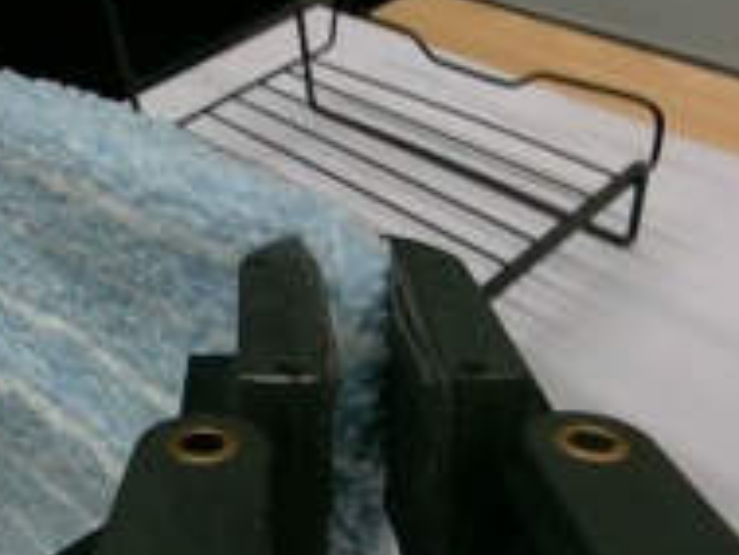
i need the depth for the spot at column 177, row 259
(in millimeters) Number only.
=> 130
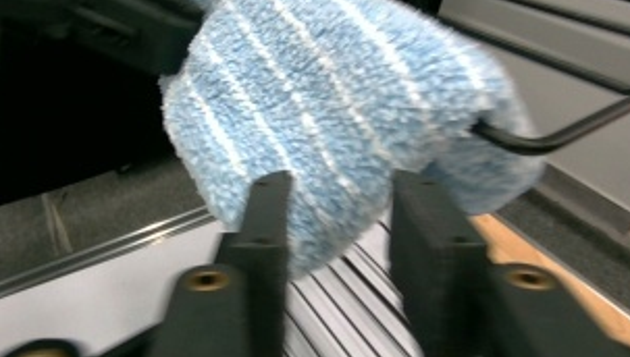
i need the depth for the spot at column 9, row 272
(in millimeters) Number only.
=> 1226
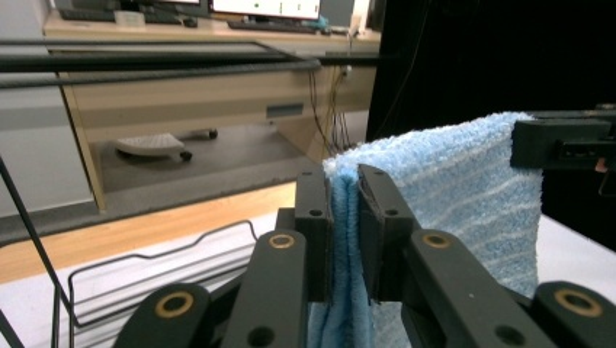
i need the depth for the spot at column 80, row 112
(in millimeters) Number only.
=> 1175
